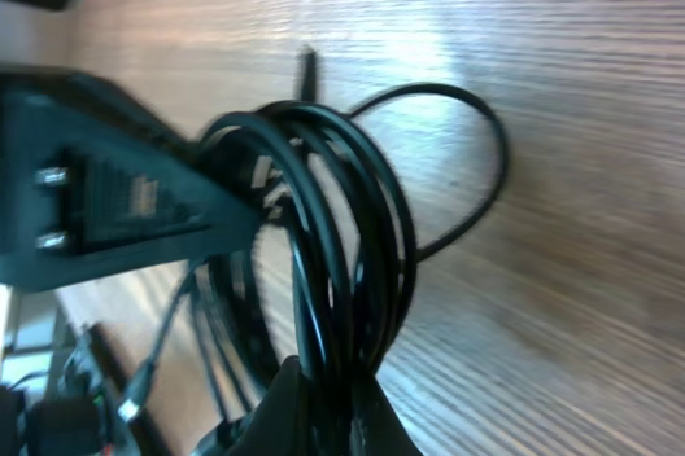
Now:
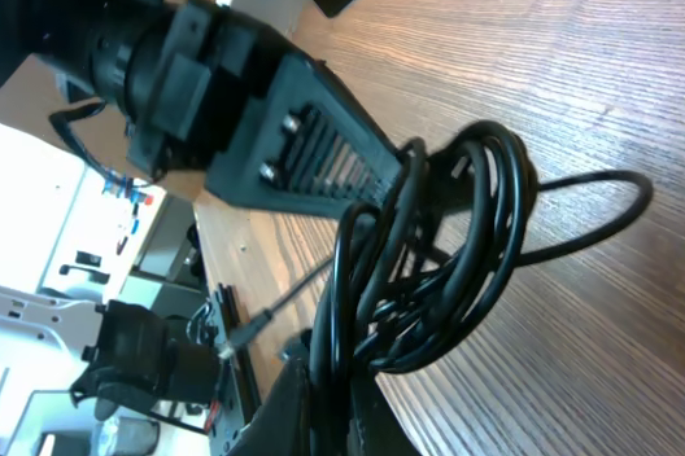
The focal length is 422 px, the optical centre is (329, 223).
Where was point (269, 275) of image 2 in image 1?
[127, 295]
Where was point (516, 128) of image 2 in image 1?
[294, 75]
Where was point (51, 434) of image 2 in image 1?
out of view
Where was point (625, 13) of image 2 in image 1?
out of view
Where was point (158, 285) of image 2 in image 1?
[47, 356]
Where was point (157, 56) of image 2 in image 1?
out of view
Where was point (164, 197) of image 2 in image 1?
hidden
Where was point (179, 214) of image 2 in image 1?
hidden
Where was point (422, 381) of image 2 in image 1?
[279, 338]
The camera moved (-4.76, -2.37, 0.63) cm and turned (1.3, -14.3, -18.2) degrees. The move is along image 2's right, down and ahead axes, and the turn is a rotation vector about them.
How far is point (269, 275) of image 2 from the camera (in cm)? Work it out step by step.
Match in image 1: (127, 295)
Lens distortion: small
With the camera's turn undone = (127, 295) rotated by (-1.3, 14.3, 18.2) degrees = (231, 253)
Parallax in x = 231 - 269 = -38 px
Pixels from centre = 231 - 329 = -98 px
Depth = (focal length × move right - pixels from centre × move ahead) / parallax = (422 × (-4.76) - (-98) × 0.63) / (-38) = (-2008.72 - (-61.74)) / (-38) = -1946.98 / (-38) = 51.2 cm
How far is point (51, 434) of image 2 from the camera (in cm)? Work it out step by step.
Match in image 1: out of view, so can't triangulate
Depth by eye ≈ 259.2 cm
